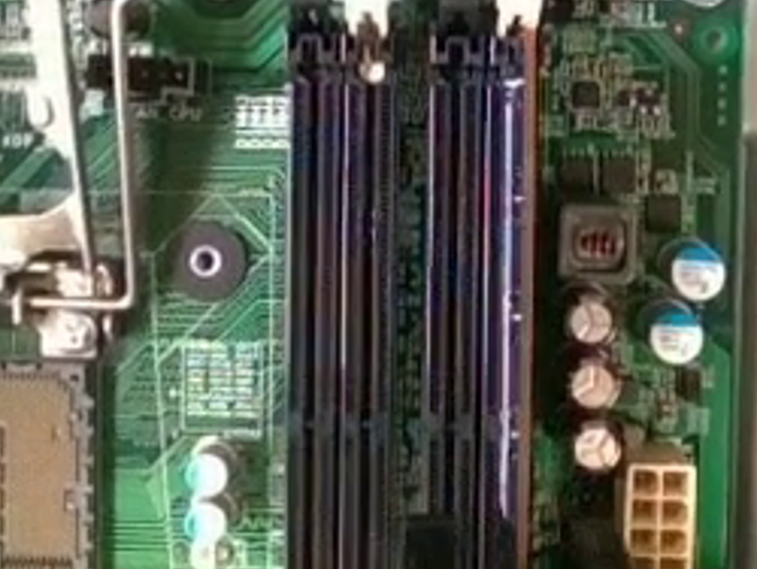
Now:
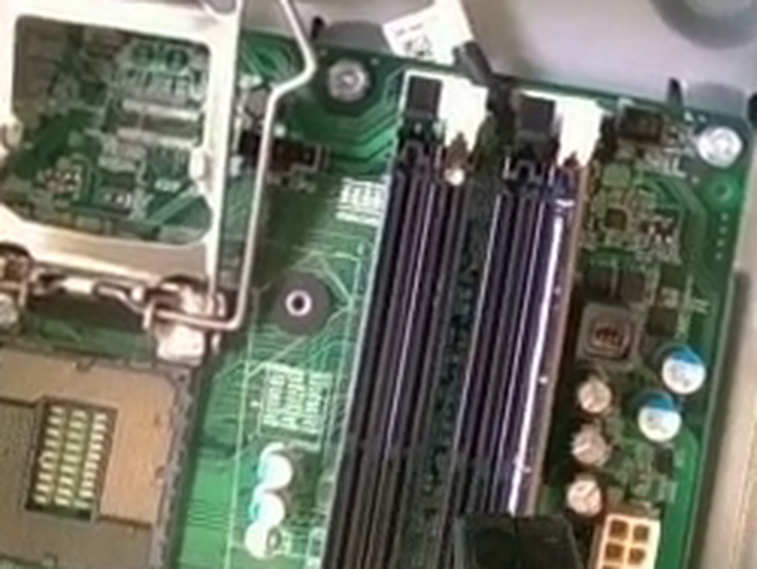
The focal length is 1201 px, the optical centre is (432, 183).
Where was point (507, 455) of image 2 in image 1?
[491, 410]
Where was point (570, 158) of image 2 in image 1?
[514, 25]
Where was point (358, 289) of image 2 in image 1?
[277, 231]
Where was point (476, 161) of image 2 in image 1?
[396, 48]
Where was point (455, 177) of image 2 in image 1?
[373, 72]
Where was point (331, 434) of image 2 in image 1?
[272, 415]
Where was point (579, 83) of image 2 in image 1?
out of view
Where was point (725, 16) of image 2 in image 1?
out of view
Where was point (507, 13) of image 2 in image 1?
out of view
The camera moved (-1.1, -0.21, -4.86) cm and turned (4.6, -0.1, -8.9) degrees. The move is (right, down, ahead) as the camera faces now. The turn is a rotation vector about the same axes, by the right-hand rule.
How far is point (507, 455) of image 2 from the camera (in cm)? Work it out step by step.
In image 1: (491, 410)
Lens distortion: small
Corrected for the turn = (491, 410) rotated by (-4.6, 0.1, 8.9) degrees = (450, 518)
Parallax in y = 518 - 455 = 63 px
Pixels from centre = 518 - 183 = 335 px
Depth = (focal length * move down - pixels from centre * move ahead) / parallax = (1201 * (-0.21) - 335 * (-4.86)) / 63 = (-252.21 - (-1628.1)) / 63 = 1375.89 / 63 = 21.8 cm
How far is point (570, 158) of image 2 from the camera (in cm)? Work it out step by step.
In image 1: (514, 25)
Lens distortion: small
Corrected for the turn = (514, 25) rotated by (-4.6, 0.1, 8.9) degrees = (531, 136)
Parallax in x = 531 - 570 = -39 px
Pixels from centre = 531 - 432 = 99 px
Depth = (focal length * move right - pixels from centre * move ahead) / parallax = (1201 * (-1.1) - 99 * (-4.86)) / (-39) = (-1321.1 - (-481.14)) / (-39) = -839.96 / (-39) = 21.5 cm
